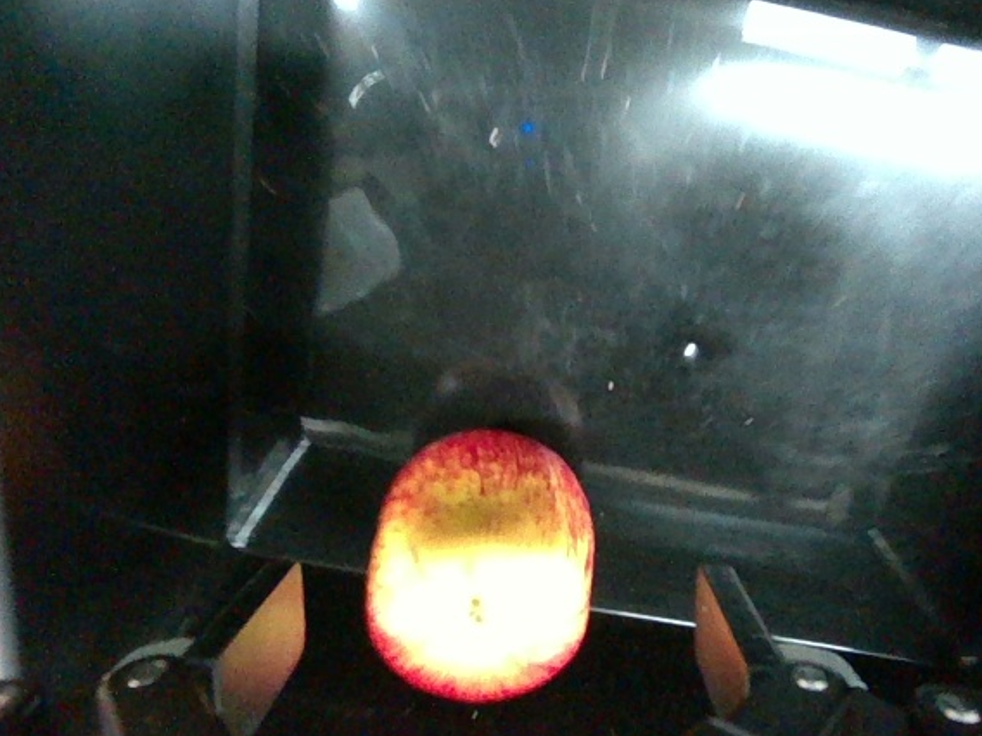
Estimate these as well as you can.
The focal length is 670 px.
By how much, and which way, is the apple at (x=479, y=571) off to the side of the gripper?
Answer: left: 0.007 meters
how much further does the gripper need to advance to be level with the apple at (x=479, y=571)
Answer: about 0.020 meters
